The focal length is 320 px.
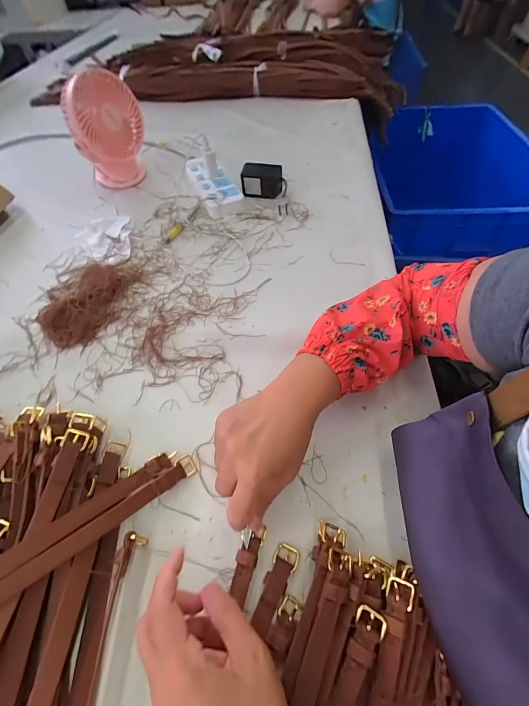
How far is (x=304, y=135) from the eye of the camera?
2.695 ft

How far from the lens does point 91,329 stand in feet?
1.43

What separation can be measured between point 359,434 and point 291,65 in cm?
96.5

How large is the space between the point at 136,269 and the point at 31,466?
1.063 ft

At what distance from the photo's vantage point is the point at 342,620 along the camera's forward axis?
25.3cm

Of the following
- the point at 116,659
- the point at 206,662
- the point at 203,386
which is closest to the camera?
the point at 206,662

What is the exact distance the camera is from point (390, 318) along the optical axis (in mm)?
333

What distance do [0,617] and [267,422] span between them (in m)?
0.25

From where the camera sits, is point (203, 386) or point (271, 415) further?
point (203, 386)

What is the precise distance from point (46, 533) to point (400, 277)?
433mm

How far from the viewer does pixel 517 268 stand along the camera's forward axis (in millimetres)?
255

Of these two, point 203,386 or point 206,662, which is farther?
point 203,386

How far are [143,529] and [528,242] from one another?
1.29 meters

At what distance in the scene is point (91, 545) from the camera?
0.28 meters

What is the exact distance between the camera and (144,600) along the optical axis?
11.07 inches

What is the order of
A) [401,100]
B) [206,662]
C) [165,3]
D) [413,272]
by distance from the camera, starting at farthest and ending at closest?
[401,100]
[165,3]
[413,272]
[206,662]

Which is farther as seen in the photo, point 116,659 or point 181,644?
point 116,659

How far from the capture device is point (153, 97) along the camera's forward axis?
0.96 m

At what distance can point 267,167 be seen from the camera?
0.61 meters

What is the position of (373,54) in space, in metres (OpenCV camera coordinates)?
(0.313, -0.855, 0.920)

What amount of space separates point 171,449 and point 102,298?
0.791 feet

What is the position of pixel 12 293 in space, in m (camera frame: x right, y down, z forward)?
(-0.390, -0.092, 0.495)

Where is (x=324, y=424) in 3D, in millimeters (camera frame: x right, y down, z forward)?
(68, 82, 366)
